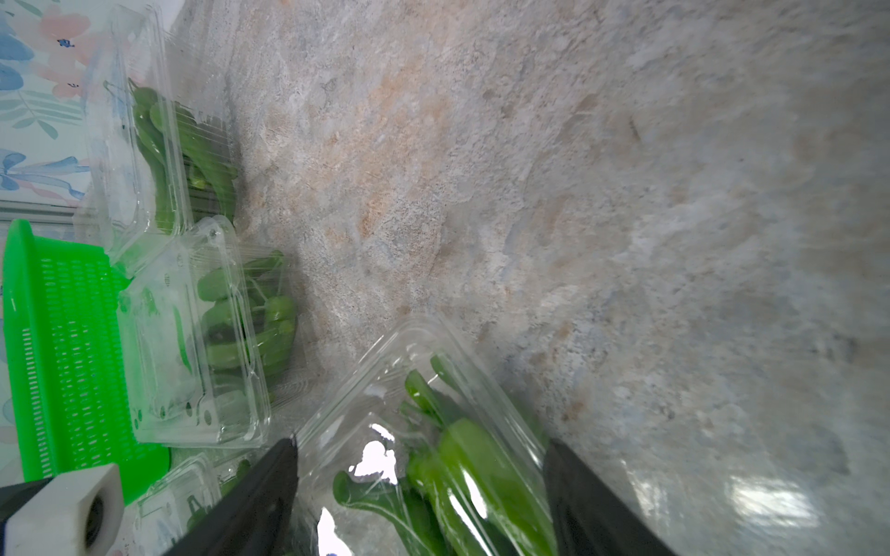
**would 3.9 inches of forward travel leave the gripper short of the container at (155, 109)
A. Yes
B. No**
A.

**In the wrist camera image, what side-to-side and up-down translation aligns the tool tip with the container at (155, 109)?
A. 8.0 inches left and 3.5 inches up
B. 8.0 inches left and 3.5 inches down
C. 8.0 inches right and 3.5 inches down
D. 8.0 inches right and 3.5 inches up**
A.

